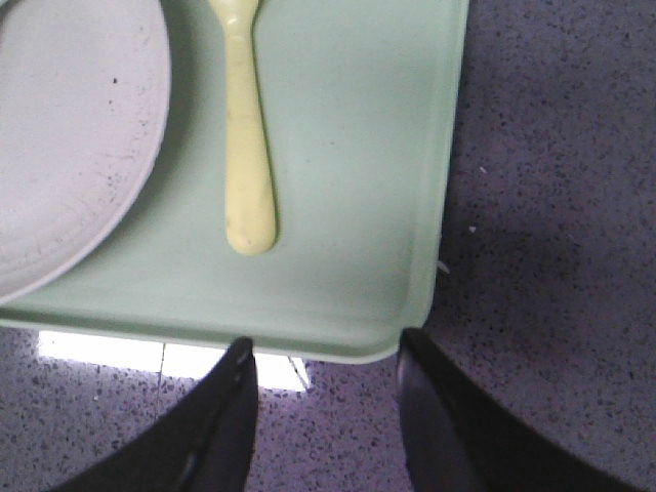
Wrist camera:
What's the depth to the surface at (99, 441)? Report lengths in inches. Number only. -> 9.0
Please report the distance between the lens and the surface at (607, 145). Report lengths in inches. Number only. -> 9.3
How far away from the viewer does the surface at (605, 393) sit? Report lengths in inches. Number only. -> 9.2
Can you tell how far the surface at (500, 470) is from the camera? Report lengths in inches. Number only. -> 2.5
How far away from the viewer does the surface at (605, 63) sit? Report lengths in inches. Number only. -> 9.3
